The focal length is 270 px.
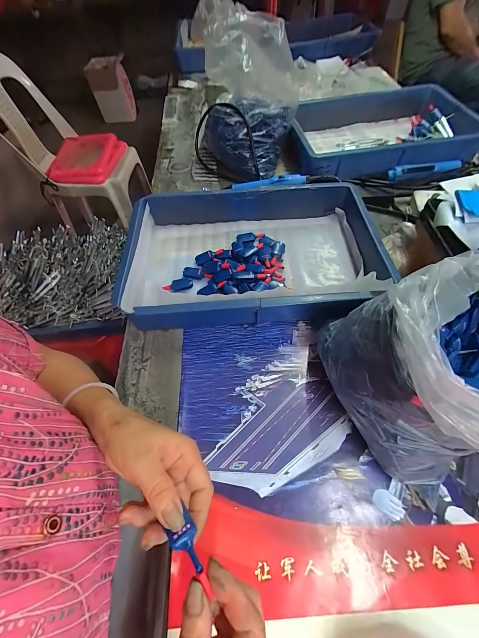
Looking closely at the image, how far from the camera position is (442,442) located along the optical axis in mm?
258

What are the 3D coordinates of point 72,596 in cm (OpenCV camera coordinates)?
(-12.5, 20.9, 20.4)

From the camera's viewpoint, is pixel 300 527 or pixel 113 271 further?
pixel 113 271

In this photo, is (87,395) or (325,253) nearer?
(87,395)

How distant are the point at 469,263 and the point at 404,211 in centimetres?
37.0

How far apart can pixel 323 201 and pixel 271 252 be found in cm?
16.0

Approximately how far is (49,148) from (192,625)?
1.76m

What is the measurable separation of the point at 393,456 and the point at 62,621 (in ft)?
1.04

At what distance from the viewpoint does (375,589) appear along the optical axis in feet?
0.93

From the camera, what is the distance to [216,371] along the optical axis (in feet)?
1.38

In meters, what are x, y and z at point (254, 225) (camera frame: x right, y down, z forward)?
(0.031, -0.198, 0.576)

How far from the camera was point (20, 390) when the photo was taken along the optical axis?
0.795ft

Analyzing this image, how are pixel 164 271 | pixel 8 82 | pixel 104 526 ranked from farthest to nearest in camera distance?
pixel 8 82 > pixel 164 271 > pixel 104 526

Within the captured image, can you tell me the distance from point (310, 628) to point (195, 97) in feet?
4.59

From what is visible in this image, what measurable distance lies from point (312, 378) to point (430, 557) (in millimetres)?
227

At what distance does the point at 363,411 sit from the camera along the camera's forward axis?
29.9 cm

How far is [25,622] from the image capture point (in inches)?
6.98

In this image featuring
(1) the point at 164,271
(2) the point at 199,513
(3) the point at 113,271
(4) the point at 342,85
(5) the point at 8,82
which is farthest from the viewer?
(5) the point at 8,82

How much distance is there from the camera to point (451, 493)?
0.32m

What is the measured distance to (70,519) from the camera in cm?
23.1

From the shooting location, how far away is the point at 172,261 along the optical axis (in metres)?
0.53

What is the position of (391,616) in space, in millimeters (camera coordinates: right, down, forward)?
(152, 300, 273)

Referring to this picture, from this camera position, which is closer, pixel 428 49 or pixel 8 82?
pixel 8 82
